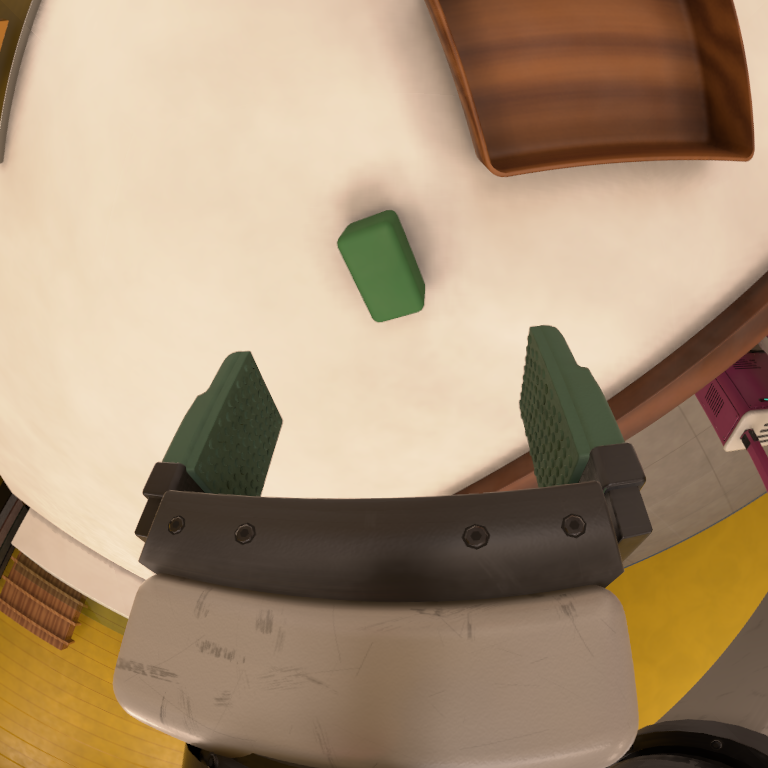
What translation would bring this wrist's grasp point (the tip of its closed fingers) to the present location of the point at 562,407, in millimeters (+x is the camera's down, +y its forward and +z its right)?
(8, -46, 42)

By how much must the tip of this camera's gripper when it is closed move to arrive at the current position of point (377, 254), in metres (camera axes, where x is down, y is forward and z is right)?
(-0.081, 0.096, -0.007)

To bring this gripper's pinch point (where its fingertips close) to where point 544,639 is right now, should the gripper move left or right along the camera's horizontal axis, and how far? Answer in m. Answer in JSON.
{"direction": "right", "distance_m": 0.021}

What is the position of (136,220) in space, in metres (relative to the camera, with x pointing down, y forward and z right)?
(-0.147, 0.259, -0.222)

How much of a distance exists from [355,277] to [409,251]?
0.141 feet

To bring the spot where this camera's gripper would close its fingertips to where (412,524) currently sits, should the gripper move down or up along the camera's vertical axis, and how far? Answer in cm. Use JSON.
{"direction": "down", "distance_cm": 2.7}

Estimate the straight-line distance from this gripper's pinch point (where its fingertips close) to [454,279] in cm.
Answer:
17.1

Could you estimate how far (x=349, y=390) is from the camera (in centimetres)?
36.6

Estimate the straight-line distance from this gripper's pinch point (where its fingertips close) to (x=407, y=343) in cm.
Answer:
19.2

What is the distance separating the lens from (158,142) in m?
0.212

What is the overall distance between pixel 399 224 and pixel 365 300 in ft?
0.191

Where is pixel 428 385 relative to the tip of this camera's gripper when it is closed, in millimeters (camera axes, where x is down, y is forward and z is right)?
(3, 218, 40)

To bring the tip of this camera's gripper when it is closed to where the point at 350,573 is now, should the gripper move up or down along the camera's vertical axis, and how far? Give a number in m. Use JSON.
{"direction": "down", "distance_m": 0.034}

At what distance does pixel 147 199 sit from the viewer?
24.6 cm

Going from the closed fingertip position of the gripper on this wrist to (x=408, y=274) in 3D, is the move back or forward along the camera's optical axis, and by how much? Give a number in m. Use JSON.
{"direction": "forward", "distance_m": 0.105}

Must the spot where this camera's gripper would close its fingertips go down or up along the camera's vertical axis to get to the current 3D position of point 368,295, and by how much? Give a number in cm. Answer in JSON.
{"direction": "up", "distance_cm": 5.9}

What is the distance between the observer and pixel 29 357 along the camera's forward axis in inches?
16.09

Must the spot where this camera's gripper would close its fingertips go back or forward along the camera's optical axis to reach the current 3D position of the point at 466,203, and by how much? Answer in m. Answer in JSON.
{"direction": "forward", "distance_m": 0.102}

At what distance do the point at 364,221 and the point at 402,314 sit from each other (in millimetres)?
70

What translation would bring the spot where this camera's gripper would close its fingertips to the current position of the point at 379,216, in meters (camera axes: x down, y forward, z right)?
(-0.110, 0.099, -0.005)
